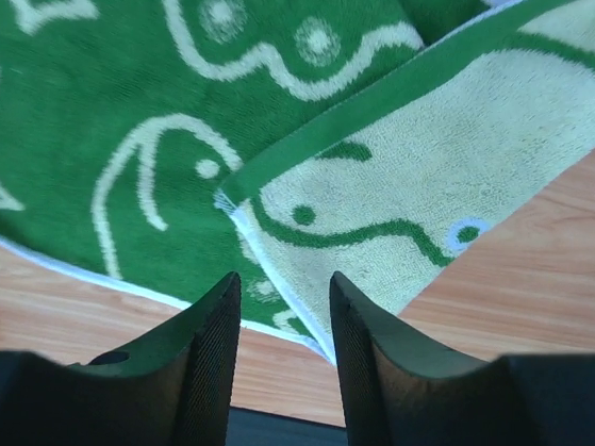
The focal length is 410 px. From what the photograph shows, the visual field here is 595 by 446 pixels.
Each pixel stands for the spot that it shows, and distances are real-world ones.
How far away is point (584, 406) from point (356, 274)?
191mm

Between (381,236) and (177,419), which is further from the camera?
(381,236)

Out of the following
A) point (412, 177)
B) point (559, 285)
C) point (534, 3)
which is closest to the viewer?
point (534, 3)

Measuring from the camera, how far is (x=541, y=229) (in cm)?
21.6

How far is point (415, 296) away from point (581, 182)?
0.331ft

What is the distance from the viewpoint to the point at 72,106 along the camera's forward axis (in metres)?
0.198

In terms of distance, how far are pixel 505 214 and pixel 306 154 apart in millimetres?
104

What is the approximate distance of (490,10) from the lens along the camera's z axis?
16.8cm

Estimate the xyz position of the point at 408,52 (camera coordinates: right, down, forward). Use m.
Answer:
(0.047, -0.073, 0.178)

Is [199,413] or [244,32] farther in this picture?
[244,32]

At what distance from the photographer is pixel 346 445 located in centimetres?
29.1

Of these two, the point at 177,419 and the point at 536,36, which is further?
the point at 536,36

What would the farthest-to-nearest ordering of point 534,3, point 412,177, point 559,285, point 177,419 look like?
1. point 559,285
2. point 412,177
3. point 534,3
4. point 177,419

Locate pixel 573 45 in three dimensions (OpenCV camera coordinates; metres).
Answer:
(0.113, -0.073, 0.172)

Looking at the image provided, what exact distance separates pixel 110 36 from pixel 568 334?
0.960 ft

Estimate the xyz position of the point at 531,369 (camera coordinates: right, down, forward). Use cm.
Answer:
(1.9, 1.2, 3.4)

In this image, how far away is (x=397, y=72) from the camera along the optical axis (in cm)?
18.1

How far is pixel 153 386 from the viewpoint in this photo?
0.054m

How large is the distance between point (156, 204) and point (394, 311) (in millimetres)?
141

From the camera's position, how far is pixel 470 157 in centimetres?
19.6

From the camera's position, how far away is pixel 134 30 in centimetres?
18.2

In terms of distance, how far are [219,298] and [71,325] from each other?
0.647 feet

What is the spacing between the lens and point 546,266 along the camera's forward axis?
0.225 metres
